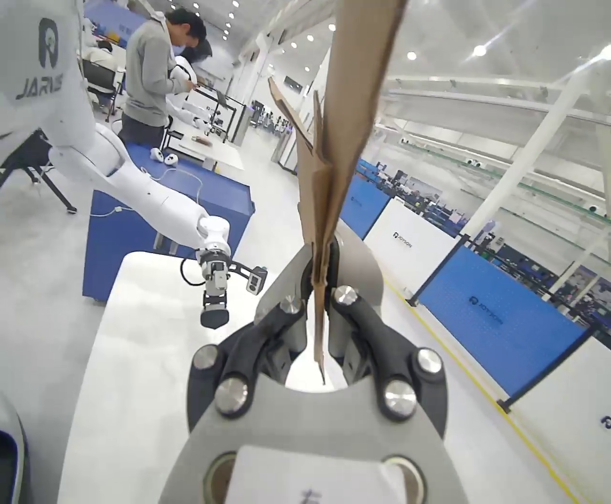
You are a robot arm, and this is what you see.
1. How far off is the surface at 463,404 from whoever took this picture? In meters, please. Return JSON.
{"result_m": 2.03}
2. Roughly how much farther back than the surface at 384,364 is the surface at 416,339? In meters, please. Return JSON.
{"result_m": 2.60}
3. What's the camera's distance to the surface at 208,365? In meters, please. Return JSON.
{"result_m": 0.07}
